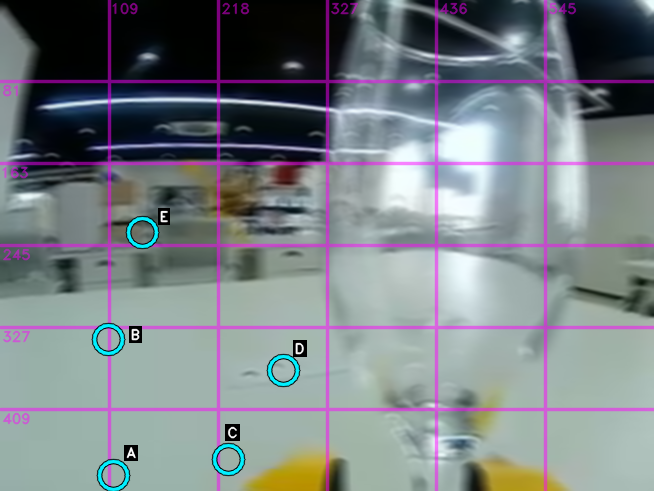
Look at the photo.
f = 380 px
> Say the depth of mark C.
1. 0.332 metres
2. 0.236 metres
2
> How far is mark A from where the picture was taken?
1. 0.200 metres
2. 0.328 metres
1
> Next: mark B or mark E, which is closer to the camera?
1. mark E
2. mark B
2
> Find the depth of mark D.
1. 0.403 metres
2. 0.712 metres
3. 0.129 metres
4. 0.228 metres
1
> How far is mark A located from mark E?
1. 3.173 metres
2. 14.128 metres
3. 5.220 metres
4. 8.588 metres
1
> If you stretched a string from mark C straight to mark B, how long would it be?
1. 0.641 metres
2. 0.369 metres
2
